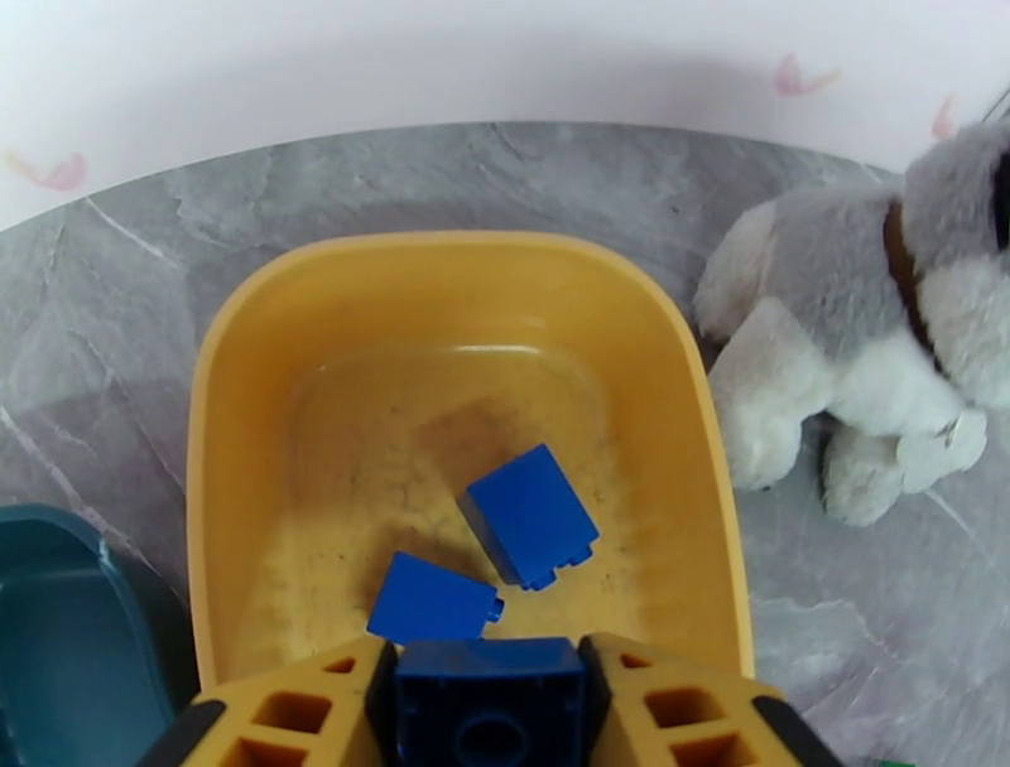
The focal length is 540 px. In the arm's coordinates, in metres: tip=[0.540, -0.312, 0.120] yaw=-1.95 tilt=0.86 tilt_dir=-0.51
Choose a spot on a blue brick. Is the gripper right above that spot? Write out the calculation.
Blue brick: pixel (487, 691)
Going straight down, the gripper lands at: (504, 655)
Gap right in the picture ≈ -0.006 m
Gap up in the picture ≈ -0.004 m
Picture right, in the arm's axes = (cos(yaw), sin(yaw)) = (cos(-1.95), sin(-1.95)) = (-0.370, -0.929)
Picture up, in the arm's axes = (-sin(yaw), cos(yaw)) = (0.929, -0.370)
Move = gap right × picture right + gap up × picture up = -0.006 × (-0.370, -0.929) + (-0.004) × (0.929, -0.370) = (-0.001, 0.007) m
Target = tip + move = (0.540, -0.312) + (-0.001, 0.007) = (0.539, -0.305) m
Distance to move = √((-0.001)² + 0.007²) = 0.007 m
Lined up (within 0.02 m)? 0.007 < 0.02, so yes
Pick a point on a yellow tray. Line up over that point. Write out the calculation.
Yellow tray: pixel (442, 252)
Going straight down, the gripper lands at: (504, 655)
Gap right in the picture ≈ -0.012 m
Gap up in the picture ≈ 0.118 m
Picture right, in the arm's axes = (cos(yaw), sin(yaw)) = (cos(-1.95), sin(-1.95)) = (-0.370, -0.929)
Picture up, in the arm's axes = (-sin(yaw), cos(yaw)) = (0.929, -0.370)
Move = gap right × picture right + gap up × picture up = -0.012 × (-0.370, -0.929) + 0.118 × (0.929, -0.370) = (0.114, -0.033) m
Target = tip + move = (0.540, -0.312) + (0.114, -0.033) = (0.654, -0.345) m
Distance to move = √(0.114² + (-0.033)²) = 0.119 m
Lined up before moving (within 0.02 m)? 0.119 ≥ 0.02, so no
